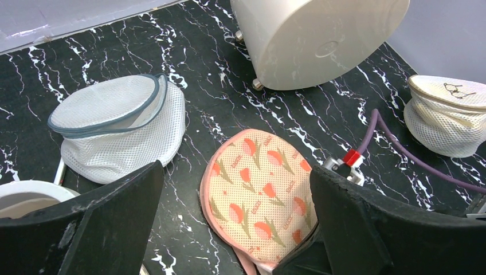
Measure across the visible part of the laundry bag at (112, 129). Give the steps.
True span ≈ 17.9 cm
Edges: (61, 146), (184, 107)
Apparent span = √((184 − 61)² + (146 − 107)²) = 129 px
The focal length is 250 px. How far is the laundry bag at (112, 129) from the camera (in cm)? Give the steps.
Depth = focal length × true span ÷ apparent span = 250 × 17.9 ÷ 129 = 34.7 cm
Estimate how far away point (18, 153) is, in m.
0.357
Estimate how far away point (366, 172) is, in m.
0.470
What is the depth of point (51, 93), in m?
0.404
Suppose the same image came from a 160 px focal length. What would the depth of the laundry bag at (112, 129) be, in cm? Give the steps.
Depth = focal length × true span ÷ apparent span = 160 × 17.9 ÷ 129 = 22.2 cm
